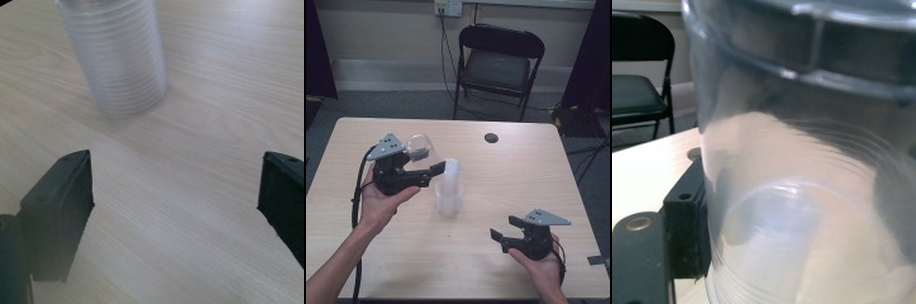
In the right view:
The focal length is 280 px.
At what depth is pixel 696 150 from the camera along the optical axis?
0.512 m

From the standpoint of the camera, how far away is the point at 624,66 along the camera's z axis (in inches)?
54.77

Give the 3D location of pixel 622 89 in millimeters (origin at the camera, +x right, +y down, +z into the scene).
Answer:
(-585, -260, 1162)

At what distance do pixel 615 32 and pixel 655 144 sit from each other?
1.931 ft

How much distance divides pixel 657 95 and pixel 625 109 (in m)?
0.167

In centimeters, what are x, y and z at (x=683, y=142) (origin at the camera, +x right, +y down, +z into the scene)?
(-15.1, -1.8, 52.6)

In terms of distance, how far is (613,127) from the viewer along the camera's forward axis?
45.39 inches

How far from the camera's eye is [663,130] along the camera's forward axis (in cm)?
147.9

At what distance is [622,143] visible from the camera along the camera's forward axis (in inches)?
57.41

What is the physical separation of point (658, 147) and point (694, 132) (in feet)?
0.283

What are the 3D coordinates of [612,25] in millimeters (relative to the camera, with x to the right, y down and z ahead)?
(-464, -388, 860)

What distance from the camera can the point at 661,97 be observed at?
1184 millimetres

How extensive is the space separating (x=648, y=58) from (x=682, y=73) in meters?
0.786

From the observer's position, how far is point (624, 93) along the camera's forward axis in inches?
44.73

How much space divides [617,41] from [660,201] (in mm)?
739

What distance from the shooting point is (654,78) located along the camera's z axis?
1.503 meters

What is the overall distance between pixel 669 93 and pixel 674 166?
804mm

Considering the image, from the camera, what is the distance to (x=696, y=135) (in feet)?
1.824
